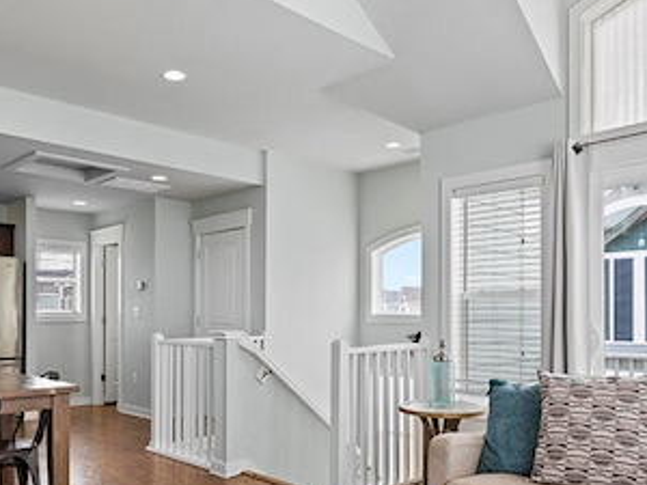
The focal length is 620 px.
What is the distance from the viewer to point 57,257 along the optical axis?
7.83m

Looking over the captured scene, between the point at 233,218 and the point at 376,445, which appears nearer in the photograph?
the point at 376,445

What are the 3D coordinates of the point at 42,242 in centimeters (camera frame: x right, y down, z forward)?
(-349, 5, 767)

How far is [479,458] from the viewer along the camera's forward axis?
2.86 metres

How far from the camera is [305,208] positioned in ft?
21.4

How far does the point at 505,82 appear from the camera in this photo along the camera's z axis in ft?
13.5

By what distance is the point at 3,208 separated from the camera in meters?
7.29

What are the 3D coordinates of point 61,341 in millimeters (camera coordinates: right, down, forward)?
(-3336, 1294, 7664)

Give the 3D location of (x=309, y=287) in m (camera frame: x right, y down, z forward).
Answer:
(-0.16, 0.52, 6.48)

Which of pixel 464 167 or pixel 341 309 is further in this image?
pixel 341 309

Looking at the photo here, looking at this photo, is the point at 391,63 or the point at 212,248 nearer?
the point at 391,63

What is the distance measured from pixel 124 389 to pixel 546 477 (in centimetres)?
586

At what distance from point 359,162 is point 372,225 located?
29.0 inches

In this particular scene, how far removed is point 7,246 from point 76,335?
56.6 inches

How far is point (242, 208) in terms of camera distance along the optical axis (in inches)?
253

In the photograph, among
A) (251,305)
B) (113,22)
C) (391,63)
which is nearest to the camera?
(113,22)

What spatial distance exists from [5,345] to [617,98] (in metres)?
6.09

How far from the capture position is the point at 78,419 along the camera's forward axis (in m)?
6.72

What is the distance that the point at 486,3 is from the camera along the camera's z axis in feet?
12.0

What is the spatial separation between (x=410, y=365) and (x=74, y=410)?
4.75 meters

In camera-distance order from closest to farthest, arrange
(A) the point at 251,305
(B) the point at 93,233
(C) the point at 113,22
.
(C) the point at 113,22, (A) the point at 251,305, (B) the point at 93,233

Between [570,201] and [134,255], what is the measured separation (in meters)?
5.11

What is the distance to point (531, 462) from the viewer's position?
2718 millimetres
